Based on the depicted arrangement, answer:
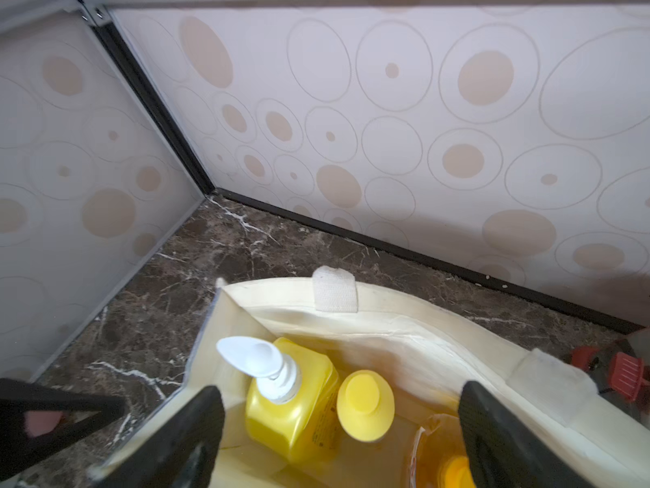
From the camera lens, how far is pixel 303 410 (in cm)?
24.3

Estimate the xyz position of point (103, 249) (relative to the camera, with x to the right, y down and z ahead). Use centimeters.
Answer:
(-50.1, 1.1, 65.0)

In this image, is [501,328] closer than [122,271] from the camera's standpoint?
Yes

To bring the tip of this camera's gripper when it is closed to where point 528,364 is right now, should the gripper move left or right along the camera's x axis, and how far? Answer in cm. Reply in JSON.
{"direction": "right", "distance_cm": 12.8}

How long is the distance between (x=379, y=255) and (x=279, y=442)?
38.8 cm

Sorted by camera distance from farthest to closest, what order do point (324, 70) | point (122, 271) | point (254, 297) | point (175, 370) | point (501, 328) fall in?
point (122, 271) > point (175, 370) > point (501, 328) > point (324, 70) > point (254, 297)

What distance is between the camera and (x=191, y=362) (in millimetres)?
211

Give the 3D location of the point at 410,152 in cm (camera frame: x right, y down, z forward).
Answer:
(13.7, -13.5, 42.5)

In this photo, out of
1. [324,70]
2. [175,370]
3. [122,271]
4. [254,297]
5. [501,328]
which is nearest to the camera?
[254,297]

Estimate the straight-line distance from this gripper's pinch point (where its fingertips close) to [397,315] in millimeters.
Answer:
144

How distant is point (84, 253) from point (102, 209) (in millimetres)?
94

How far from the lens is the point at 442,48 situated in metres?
0.304

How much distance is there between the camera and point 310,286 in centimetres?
23.5

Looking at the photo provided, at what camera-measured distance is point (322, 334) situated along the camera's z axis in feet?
0.904

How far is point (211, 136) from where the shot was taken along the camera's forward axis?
2.153 ft

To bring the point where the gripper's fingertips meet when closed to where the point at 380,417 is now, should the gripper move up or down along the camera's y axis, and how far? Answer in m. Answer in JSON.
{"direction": "down", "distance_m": 0.087}

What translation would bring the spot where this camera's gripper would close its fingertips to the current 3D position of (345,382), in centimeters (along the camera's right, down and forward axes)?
(1.2, 6.0, 13.7)

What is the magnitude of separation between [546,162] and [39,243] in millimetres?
862

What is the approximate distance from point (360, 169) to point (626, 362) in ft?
1.380

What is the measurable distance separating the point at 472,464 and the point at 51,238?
757 mm

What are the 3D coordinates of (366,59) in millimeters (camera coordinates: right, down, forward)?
(56, -226, 355)

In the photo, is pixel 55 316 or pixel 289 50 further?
pixel 55 316

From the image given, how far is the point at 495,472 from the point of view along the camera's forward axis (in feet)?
0.248

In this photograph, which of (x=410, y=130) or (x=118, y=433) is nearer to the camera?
(x=410, y=130)

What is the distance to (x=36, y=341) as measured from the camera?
0.589 metres

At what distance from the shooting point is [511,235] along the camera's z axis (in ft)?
1.454

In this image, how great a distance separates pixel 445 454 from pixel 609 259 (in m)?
0.395
